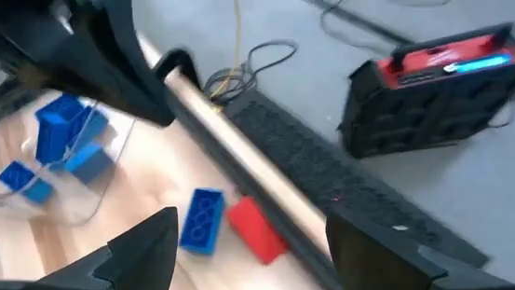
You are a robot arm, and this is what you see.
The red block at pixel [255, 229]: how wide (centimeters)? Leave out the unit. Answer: 3.1
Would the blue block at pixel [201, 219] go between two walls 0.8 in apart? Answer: No.
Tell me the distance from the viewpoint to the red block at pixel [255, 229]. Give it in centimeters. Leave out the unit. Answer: 29.7
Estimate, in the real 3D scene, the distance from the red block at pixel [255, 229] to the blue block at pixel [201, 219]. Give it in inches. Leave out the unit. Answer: 2.2
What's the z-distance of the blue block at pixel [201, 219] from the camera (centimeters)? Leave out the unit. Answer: 31.0
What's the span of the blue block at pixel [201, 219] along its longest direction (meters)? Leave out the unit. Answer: 0.068
